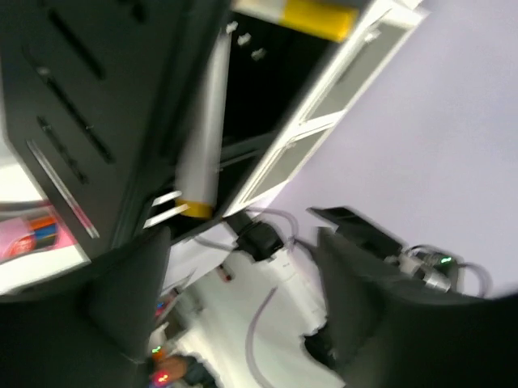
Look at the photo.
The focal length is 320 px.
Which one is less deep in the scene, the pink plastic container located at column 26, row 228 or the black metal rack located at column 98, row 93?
black metal rack

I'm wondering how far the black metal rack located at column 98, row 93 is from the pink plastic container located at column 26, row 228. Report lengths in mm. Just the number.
201

